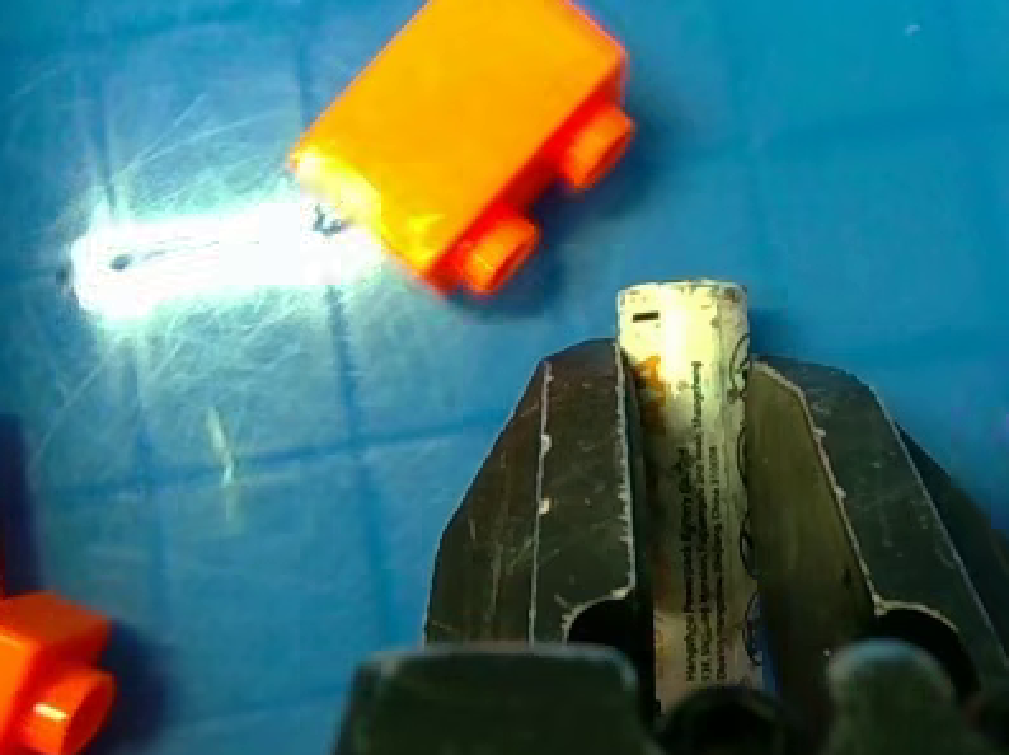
What's the minimum gripper opening that fits around the orange block at (x=486, y=105), in cm? Number only. Answer: 2.1
From the image, estimate how long the orange block at (x=486, y=105) really is. [cm] Number only. Answer: 3.0
distance from camera to the orange block at (x=486, y=105), in cm? Number only. Answer: 10.0
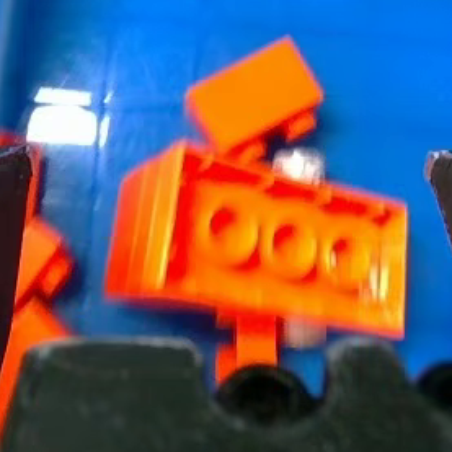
distance from camera to the orange block at (x=266, y=97), in cm? Number only. Answer: 15.5
